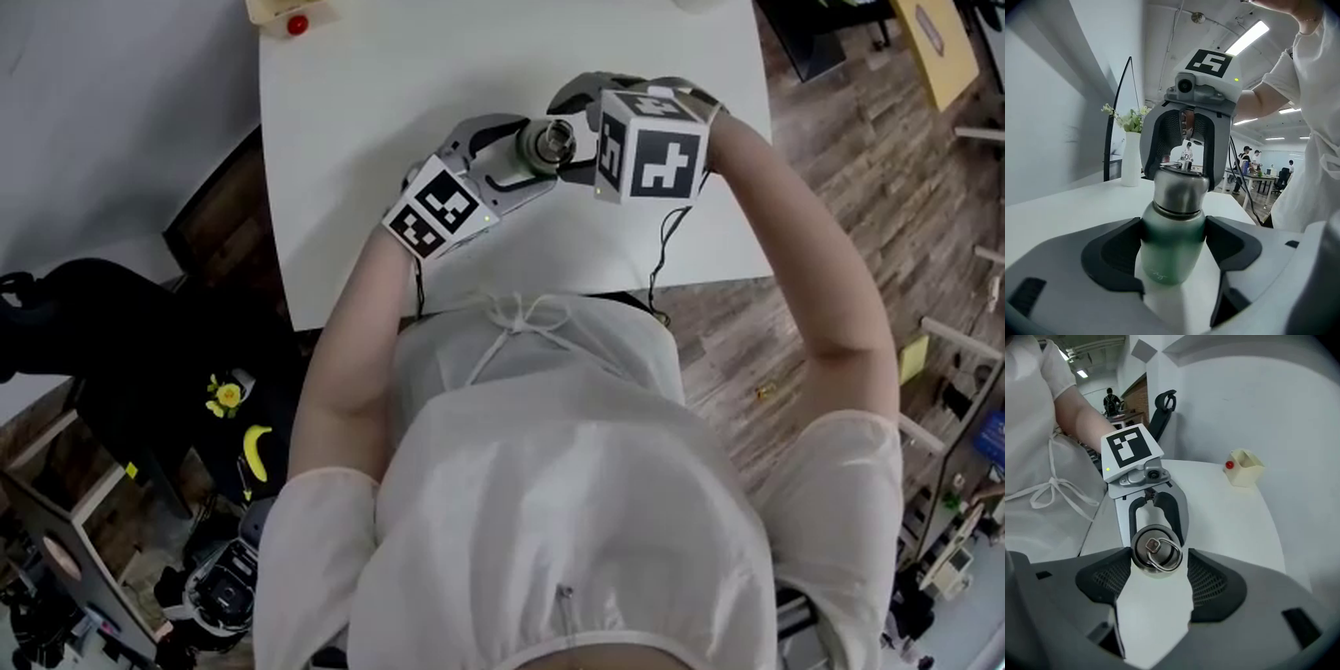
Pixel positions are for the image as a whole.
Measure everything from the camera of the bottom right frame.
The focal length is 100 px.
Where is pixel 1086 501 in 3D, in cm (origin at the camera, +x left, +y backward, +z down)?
(24.7, -22.5, -0.2)

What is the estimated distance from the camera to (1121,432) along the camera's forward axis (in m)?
0.112

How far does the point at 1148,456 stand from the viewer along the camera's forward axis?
0.405ft

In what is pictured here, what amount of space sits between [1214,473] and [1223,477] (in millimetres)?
41

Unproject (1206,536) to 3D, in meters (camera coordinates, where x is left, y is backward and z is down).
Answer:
(-0.090, -0.253, 0.089)

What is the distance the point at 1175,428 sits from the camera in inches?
37.12

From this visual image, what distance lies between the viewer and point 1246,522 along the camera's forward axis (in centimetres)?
27.8

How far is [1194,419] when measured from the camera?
2.288ft

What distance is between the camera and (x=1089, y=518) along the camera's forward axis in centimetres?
23.5

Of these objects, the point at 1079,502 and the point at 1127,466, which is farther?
the point at 1079,502

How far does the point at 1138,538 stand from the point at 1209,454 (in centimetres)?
82.6

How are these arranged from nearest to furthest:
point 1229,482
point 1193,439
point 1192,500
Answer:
1. point 1192,500
2. point 1229,482
3. point 1193,439

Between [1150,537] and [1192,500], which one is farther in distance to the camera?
[1192,500]

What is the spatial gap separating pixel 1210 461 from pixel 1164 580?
81.5 cm

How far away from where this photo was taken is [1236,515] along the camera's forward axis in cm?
29.3

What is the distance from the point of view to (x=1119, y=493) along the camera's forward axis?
136 mm
